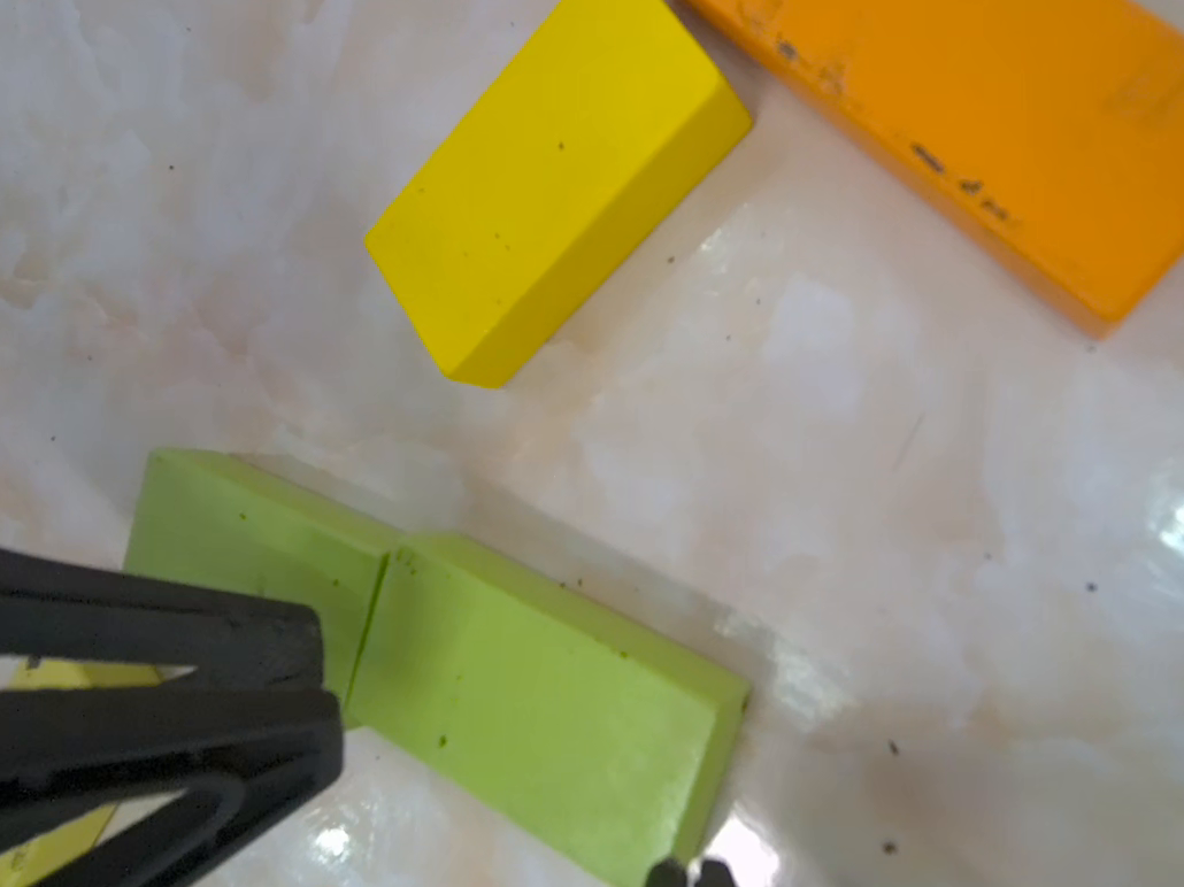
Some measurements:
Measured from the camera, the farther of the short yellow block located at (x=584, y=144) and the orange block located at (x=1029, y=95) is the short yellow block.
A ruler laid along the short yellow block located at (x=584, y=144) would read about 2 in.
